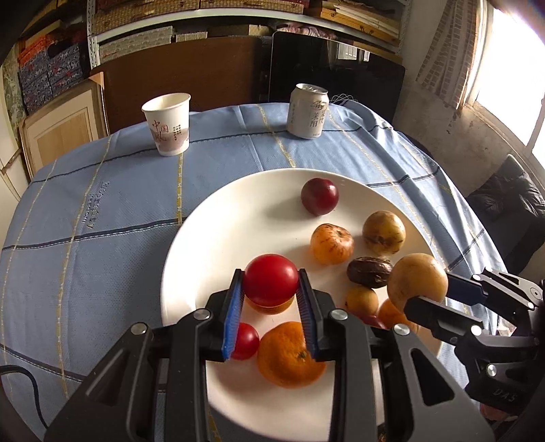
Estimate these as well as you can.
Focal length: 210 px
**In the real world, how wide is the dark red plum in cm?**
4.0 centimetres

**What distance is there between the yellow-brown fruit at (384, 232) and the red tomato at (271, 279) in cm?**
13.0 centimetres

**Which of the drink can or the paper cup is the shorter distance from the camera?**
the paper cup

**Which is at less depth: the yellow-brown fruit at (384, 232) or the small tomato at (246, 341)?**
the small tomato

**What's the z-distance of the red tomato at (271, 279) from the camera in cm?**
10.4 centimetres

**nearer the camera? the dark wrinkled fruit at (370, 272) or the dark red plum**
the dark wrinkled fruit

